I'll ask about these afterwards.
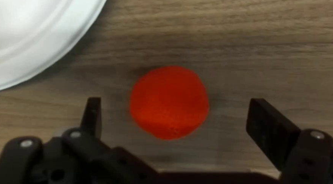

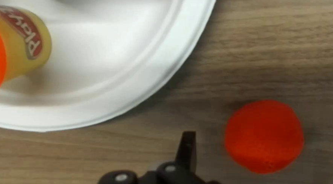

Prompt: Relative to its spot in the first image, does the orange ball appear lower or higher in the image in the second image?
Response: Lower

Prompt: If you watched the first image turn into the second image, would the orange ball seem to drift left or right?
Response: Right

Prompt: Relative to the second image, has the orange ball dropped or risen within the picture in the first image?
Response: Risen

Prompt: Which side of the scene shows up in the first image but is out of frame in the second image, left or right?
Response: Right

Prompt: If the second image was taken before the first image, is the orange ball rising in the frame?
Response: Yes

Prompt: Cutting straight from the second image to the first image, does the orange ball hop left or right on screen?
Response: Left

